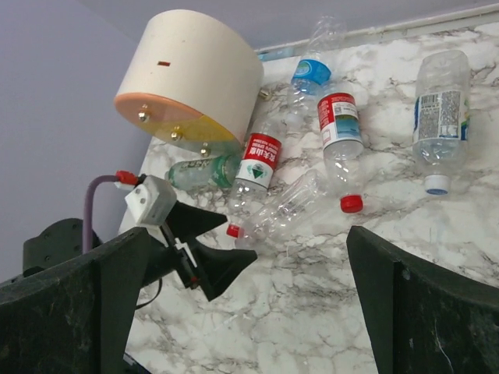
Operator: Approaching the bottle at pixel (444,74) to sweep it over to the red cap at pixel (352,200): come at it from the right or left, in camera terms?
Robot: right
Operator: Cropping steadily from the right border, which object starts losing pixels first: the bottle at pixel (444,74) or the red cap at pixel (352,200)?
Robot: the bottle
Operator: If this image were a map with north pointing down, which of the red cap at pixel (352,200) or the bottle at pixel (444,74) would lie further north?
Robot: the red cap
